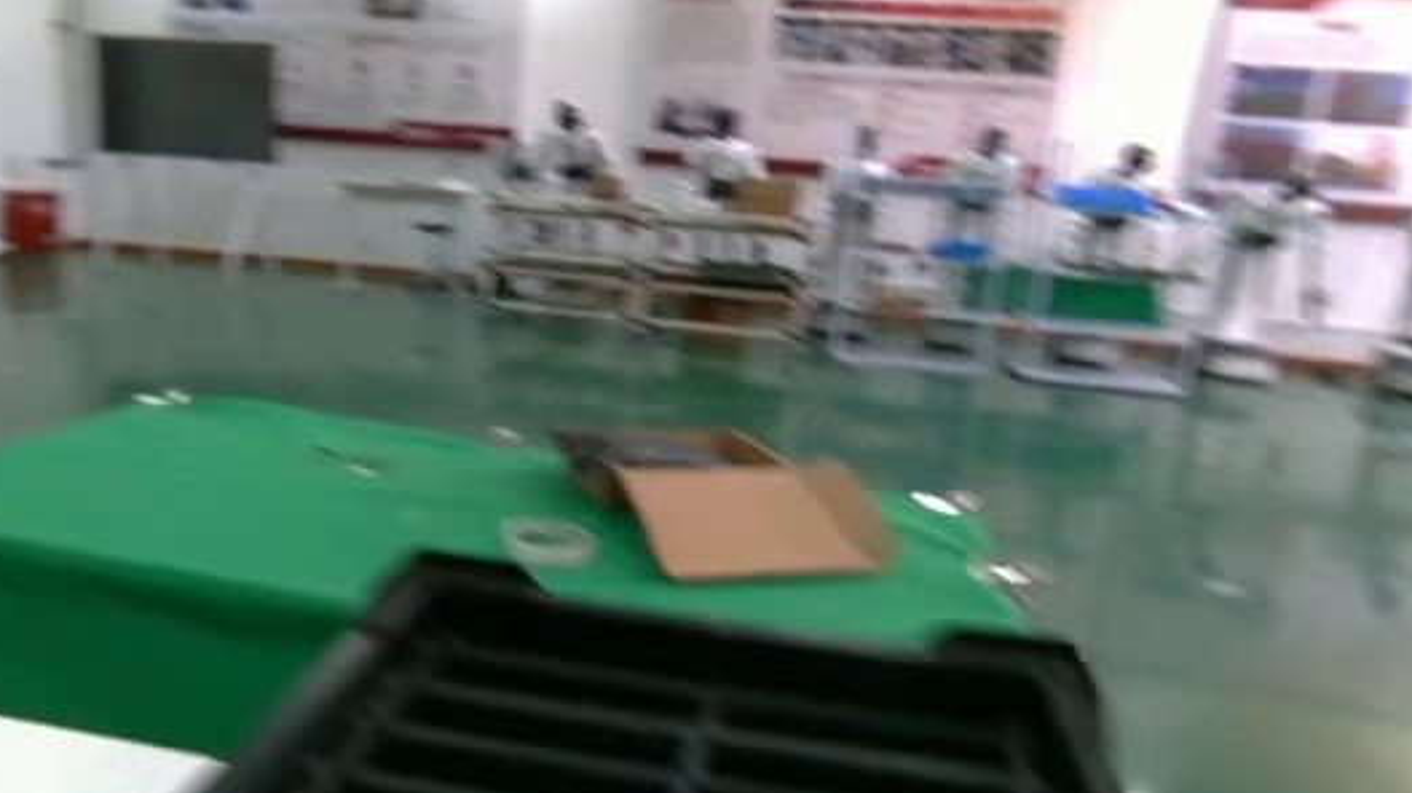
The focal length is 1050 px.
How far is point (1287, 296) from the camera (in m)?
5.95
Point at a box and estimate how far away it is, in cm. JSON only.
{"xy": [727, 513], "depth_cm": 116.0}
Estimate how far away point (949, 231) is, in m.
6.18
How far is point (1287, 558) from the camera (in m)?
3.82
